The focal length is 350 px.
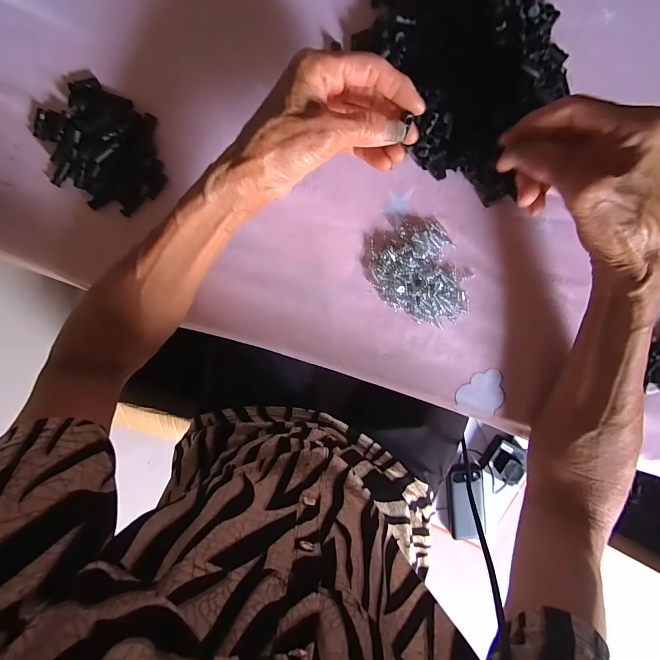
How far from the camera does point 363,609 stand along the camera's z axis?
247 mm

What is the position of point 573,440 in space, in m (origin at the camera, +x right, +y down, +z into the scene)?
(0.204, 0.092, 0.296)

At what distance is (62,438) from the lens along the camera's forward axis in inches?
9.37

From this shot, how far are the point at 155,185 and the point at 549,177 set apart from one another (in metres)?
0.313

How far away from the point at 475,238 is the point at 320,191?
14.6cm

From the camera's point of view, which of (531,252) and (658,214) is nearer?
(658,214)

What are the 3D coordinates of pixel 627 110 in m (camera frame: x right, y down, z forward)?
(0.177, -0.131, 0.210)

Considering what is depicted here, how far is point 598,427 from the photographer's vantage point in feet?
0.927

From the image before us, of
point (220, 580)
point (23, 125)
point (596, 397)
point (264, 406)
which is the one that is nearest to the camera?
point (220, 580)

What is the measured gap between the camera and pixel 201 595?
0.732ft

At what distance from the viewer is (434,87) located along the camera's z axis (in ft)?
0.924

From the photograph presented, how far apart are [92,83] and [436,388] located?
16.15 inches

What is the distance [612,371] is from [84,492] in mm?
388

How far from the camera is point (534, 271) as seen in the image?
32.7 centimetres

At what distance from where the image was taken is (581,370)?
28.7 centimetres

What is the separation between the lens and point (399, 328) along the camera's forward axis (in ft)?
1.076

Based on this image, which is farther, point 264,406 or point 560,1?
point 264,406

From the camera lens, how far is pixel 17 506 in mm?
200

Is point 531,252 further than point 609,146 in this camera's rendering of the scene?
Yes

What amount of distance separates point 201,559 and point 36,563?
0.302 feet

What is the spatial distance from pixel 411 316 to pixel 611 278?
14.7cm

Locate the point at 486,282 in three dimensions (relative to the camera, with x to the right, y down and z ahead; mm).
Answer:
(143, -44, 322)

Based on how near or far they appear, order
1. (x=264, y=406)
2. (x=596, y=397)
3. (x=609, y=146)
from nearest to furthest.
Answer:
(x=609, y=146), (x=596, y=397), (x=264, y=406)
